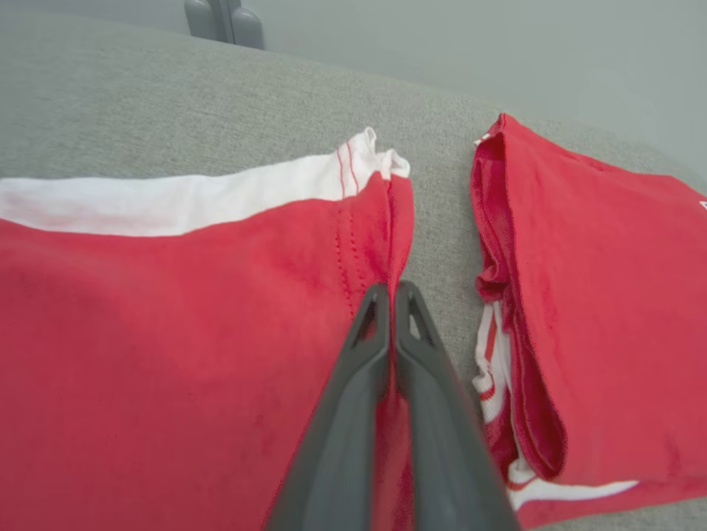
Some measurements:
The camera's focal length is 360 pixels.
The camera depth at the spot at [527, 419] is 12.3 cm.
Measured in 3D, the distance from the spot at [620, 328] to the spot at [593, 308] is 1.5 cm.
In this photo, of the spot at [620, 328] and the spot at [328, 58], the more distant one is the spot at [328, 58].
From the lens, the spot at [593, 308] is about 14.2 cm away.
